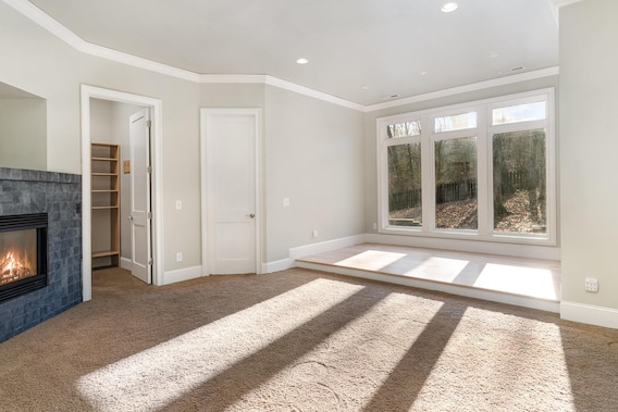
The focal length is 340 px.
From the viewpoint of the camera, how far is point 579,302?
3092mm

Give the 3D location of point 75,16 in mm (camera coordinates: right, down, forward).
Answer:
(-2296, -1862, 3469)

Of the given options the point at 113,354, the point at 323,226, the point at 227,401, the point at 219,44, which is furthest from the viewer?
the point at 323,226

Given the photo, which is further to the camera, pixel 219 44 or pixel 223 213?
pixel 223 213

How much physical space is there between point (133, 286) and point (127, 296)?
19.3 inches

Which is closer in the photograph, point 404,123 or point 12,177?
point 12,177

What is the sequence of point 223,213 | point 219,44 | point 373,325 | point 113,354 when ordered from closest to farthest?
1. point 113,354
2. point 373,325
3. point 219,44
4. point 223,213

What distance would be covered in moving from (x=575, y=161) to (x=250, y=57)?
3.79 metres

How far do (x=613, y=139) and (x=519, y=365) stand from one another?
211cm

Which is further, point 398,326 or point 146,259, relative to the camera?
point 146,259

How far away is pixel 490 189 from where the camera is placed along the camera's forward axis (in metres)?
5.82

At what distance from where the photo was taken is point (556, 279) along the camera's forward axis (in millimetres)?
4031

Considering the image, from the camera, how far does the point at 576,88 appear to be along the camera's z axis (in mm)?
3086

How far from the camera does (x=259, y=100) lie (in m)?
5.20

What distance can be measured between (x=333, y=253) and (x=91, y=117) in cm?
471

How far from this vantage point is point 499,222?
5.76m

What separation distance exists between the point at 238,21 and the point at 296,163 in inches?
100

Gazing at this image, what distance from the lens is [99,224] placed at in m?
6.01

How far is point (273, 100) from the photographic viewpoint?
17.5 ft

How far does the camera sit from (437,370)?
2319 mm

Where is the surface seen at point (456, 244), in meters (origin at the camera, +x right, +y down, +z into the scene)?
(2.66, 0.69, 6.15)

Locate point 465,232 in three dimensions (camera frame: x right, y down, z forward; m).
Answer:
(2.81, 0.47, 6.14)

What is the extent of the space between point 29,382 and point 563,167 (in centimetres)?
455
